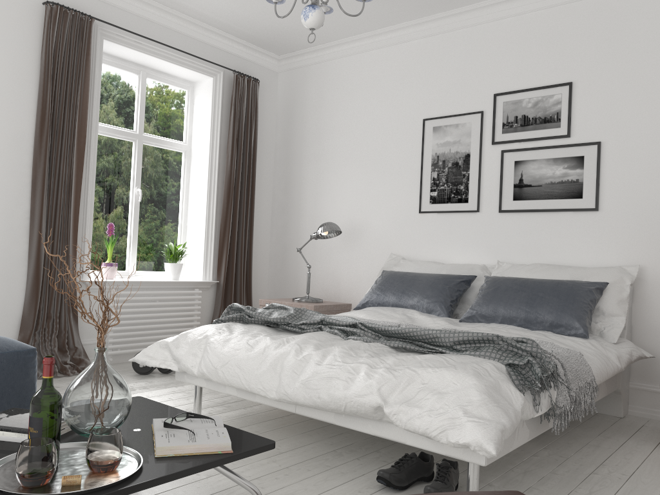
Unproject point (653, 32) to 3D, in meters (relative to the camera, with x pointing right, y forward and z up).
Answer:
(2.17, 3.82, 1.44)

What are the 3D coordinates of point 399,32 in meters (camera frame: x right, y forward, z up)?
(0.62, 5.08, 1.91)

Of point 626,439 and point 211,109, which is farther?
point 211,109

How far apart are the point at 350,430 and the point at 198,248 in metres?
2.89

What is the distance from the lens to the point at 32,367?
3.12 m

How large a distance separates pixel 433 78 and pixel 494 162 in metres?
0.96

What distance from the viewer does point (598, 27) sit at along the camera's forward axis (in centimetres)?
405

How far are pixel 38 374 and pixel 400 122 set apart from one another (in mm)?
3489

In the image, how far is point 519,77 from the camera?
14.4 ft

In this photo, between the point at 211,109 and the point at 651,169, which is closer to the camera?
the point at 651,169

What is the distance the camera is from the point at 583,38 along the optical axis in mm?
4108

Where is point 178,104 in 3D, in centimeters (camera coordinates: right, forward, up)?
(-147, 553, 138)

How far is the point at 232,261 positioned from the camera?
18.0 feet

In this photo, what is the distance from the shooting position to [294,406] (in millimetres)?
2643

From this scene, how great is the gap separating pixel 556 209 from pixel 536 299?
89 centimetres

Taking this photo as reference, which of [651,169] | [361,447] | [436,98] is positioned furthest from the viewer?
[436,98]

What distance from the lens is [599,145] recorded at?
399 cm

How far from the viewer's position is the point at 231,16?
5027 mm

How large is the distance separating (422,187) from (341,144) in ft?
3.33

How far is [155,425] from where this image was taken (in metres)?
1.88

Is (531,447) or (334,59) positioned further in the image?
(334,59)

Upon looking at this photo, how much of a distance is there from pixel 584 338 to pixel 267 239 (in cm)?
347

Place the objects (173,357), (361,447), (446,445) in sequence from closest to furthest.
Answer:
(446,445) < (361,447) < (173,357)
